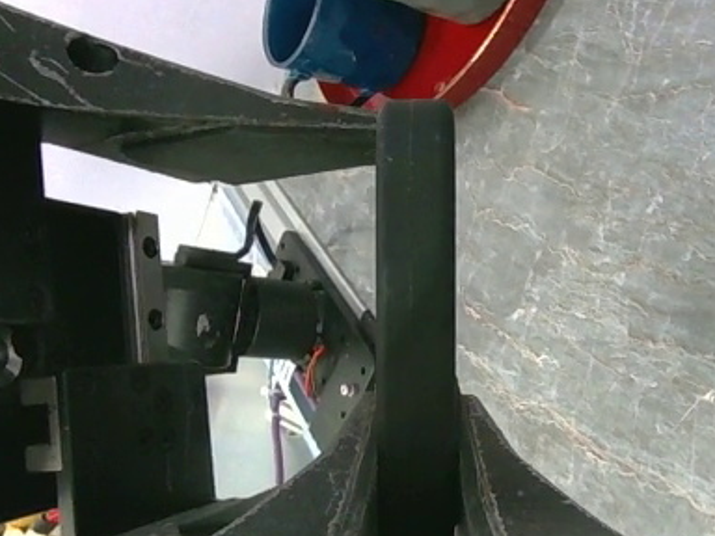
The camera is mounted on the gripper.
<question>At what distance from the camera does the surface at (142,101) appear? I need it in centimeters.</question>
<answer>It's about 15 cm away.</answer>
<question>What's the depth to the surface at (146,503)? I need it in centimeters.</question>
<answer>Around 18 cm.</answer>
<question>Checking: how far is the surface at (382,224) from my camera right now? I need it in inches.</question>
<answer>4 in from the camera.</answer>
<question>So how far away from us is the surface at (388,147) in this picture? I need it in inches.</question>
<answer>Looks like 4 in.</answer>
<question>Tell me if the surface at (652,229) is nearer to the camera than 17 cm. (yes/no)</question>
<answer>no</answer>
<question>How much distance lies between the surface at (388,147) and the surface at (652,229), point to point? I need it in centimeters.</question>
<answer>They're about 26 cm apart.</answer>
